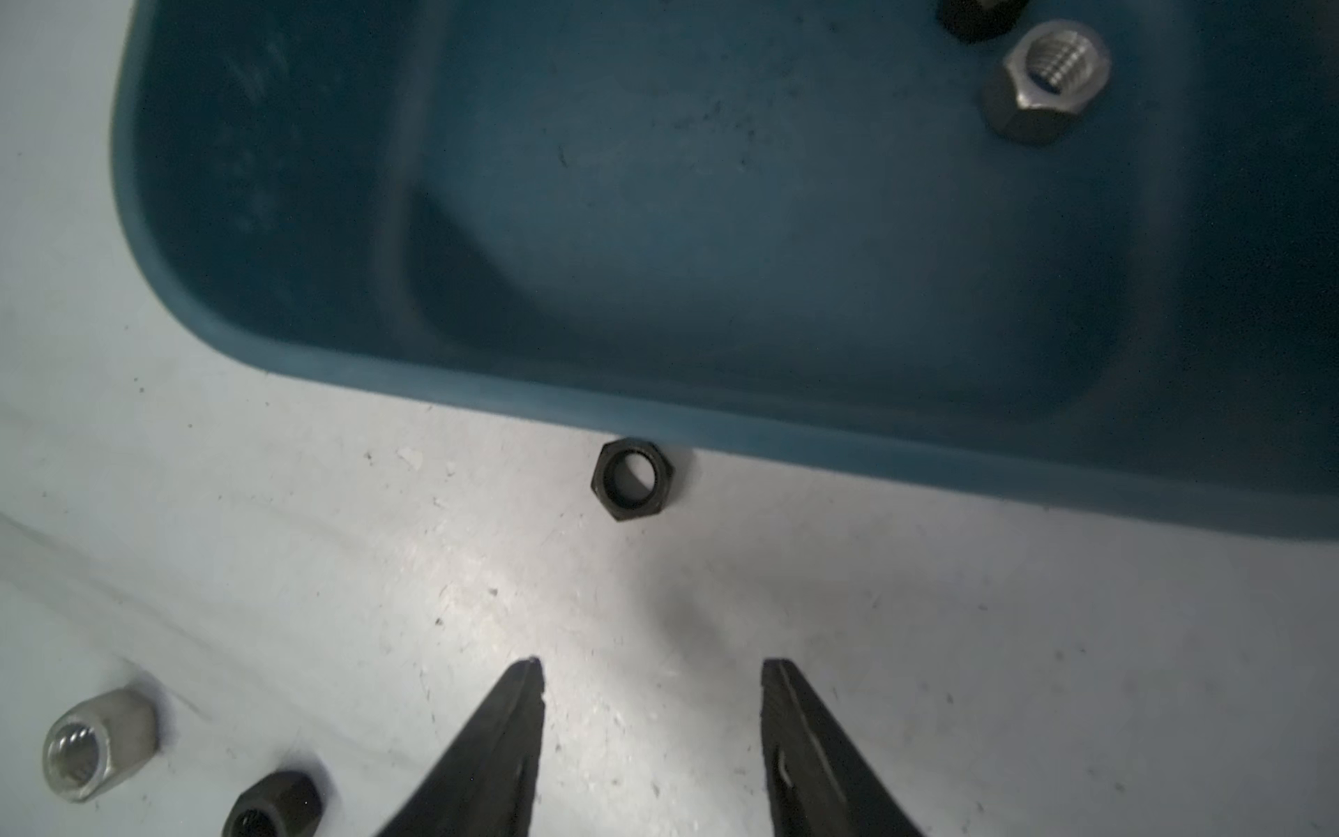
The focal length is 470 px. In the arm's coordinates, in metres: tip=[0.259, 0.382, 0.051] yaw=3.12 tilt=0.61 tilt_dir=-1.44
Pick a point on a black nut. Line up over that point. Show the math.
Black nut: at (632, 478)
Spot straight below the gripper: (667, 634)
Gap right in the image: about -0.011 m
Gap up in the image: about 0.040 m
Image right, in the arm's axes = (cos(yaw), sin(yaw)) = (cos(3.12), sin(3.12)) = (-1.000, 0.022)
Image up, in the arm's axes = (-sin(yaw), cos(yaw)) = (-0.022, -1.000)
Move = gap right * image right + gap up * image up = -0.011 * (-1.000, 0.022) + 0.040 * (-0.022, -1.000) = (0.010, -0.040) m
Goal = tip + move = (0.259, 0.382) + (0.010, -0.040) = (0.269, 0.342) m
Length of the move = sqrt(0.010^2 + (-0.040)^2) = 0.041 m
Lined up before the move (within 0.02 m)? 0.041 >= 0.02, so no
